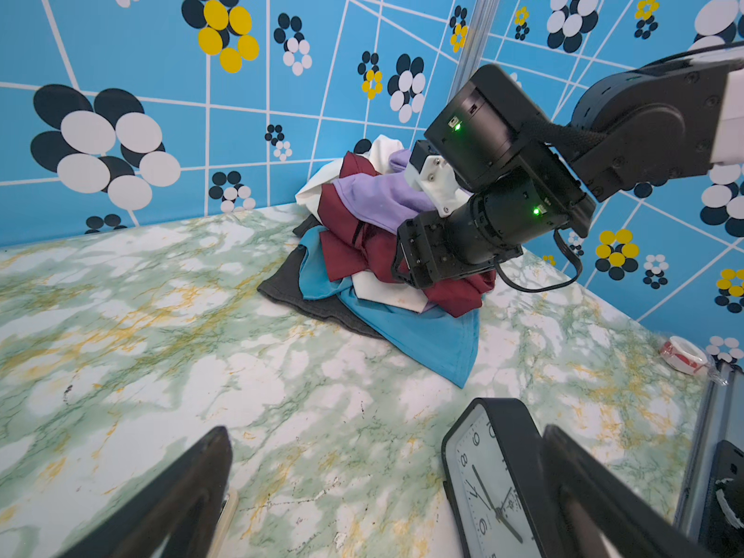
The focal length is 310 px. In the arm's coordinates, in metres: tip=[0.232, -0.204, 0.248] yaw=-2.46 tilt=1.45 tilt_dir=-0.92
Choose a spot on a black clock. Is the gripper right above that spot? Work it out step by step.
Black clock: at (488, 477)
Going straight down, the gripper lands: below the picture
Offset right in the picture ≈ 0.131 m
Offset up in the picture ≈ 0.074 m
Picture right, in the arm's axes = (cos(yaw), sin(yaw)) = (cos(-2.46), sin(-2.46)) = (-0.777, -0.630)
Picture up, in the arm's axes = (-sin(yaw), cos(yaw)) = (0.630, -0.777)
Move = offset right × picture right + offset up × picture up = 0.131 × (-0.777, -0.630) + 0.074 × (0.630, -0.777) = (-0.055, -0.140) m
Goal = tip + move = (0.232, -0.204) + (-0.055, -0.140) = (0.177, -0.344) m
Length of the move = √((-0.055)² + (-0.140)²) = 0.150 m
Lined up (within 0.02 m)? 0.150 ≥ 0.02, so no
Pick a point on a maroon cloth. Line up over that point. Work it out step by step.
Maroon cloth: at (352, 244)
Going straight down, the gripper lands: below the picture
Offset right in the picture ≈ -0.005 m
Offset up in the picture ≈ 0.357 m
Picture right, in the arm's axes = (cos(yaw), sin(yaw)) = (cos(-2.46), sin(-2.46)) = (-0.777, -0.630)
Picture up, in the arm's axes = (-sin(yaw), cos(yaw)) = (0.630, -0.777)
Move = offset right × picture right + offset up × picture up = -0.005 × (-0.777, -0.630) + 0.357 × (0.630, -0.777) = (0.229, -0.274) m
Goal = tip + move = (0.232, -0.204) + (0.229, -0.274) = (0.461, -0.478) m
Length of the move = √(0.229² + (-0.274)²) = 0.357 m
Lined up already (within 0.02 m)? 0.357 ≥ 0.02, so no
